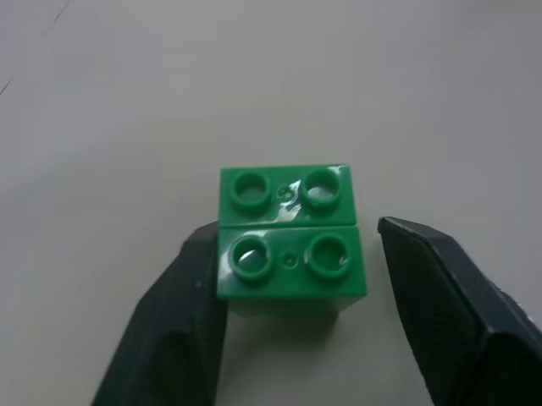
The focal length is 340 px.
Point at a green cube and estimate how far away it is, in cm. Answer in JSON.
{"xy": [290, 239], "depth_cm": 7.7}
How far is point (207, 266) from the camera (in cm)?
7.7
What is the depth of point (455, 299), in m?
0.06
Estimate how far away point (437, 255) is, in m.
0.07
